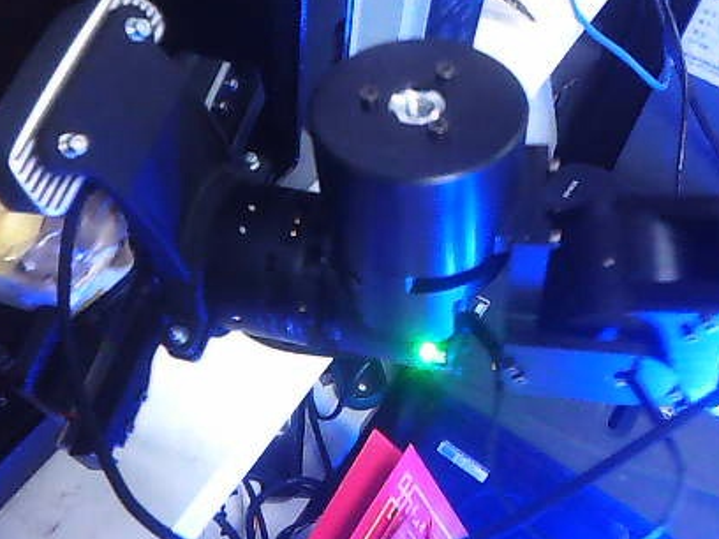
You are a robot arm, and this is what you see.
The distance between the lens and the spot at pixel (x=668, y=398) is 0.266 metres.
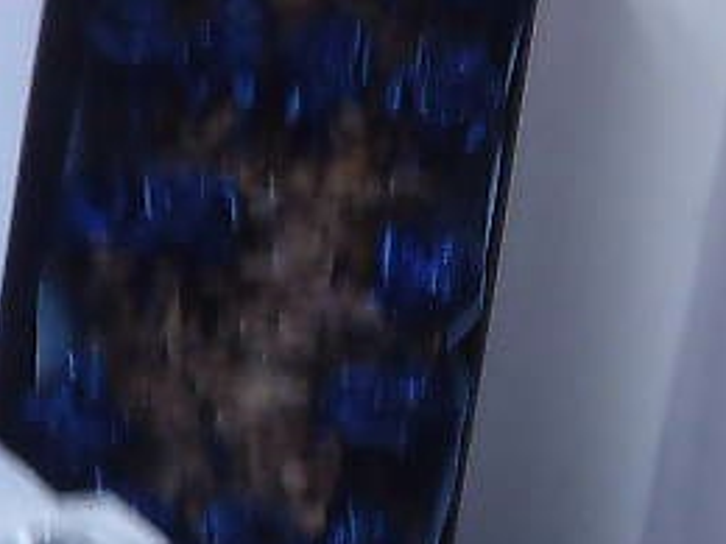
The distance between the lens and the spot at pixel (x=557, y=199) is 0.670 metres.
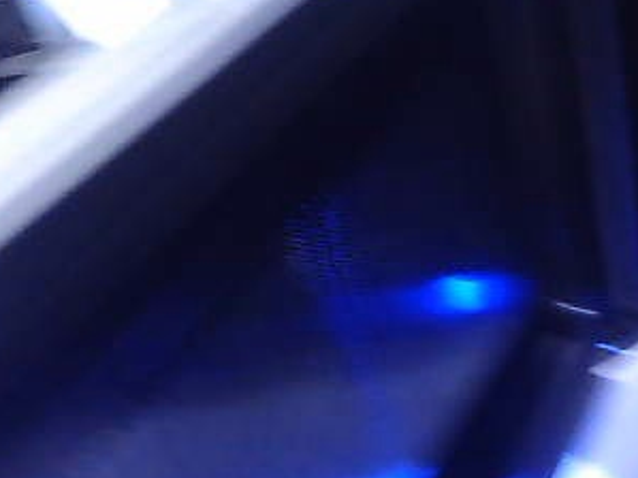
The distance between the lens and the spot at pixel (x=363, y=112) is 0.279 metres.
